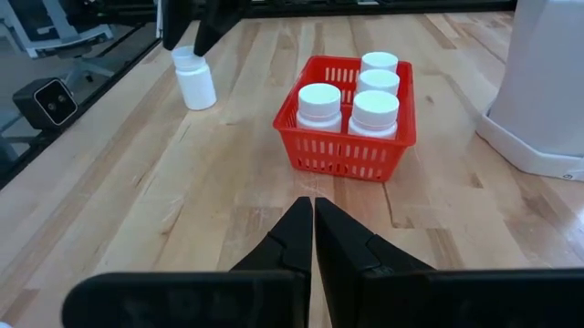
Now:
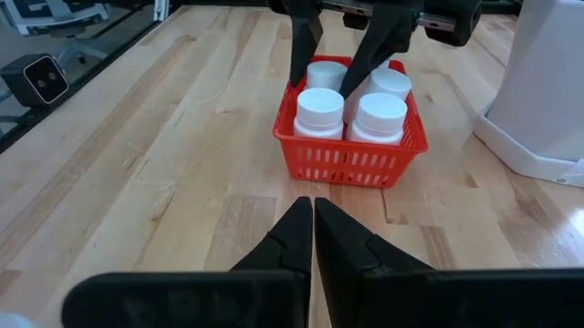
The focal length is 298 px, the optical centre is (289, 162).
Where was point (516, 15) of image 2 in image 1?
[513, 11]
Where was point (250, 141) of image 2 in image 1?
[254, 152]
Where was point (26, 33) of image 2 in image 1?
[34, 55]
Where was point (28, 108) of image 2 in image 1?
[40, 131]
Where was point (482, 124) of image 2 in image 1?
[484, 123]
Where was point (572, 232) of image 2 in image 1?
[581, 229]
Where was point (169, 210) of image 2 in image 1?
[178, 224]
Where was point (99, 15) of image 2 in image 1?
[103, 35]
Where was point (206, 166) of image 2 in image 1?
[212, 179]
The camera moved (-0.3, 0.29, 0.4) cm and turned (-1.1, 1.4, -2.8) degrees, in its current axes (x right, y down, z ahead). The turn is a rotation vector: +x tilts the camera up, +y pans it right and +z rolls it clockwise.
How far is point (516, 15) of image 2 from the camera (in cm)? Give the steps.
Same point in image 1: (513, 11)
Lens distortion: small
With the camera's turn undone = (513, 11) rotated by (1.1, -1.4, 2.8) degrees = (511, 17)
Parallax in x = 511 - 516 = -5 px, too small to triangulate
Depth by eye: about 62.9 cm
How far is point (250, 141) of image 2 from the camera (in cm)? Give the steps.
Same point in image 1: (254, 152)
Lens distortion: small
With the camera's turn undone = (254, 152) rotated by (1.1, -1.4, 2.8) degrees = (247, 144)
Parallax in x = 247 - 250 = -3 px, too small to triangulate
Depth by eye: about 30.4 cm
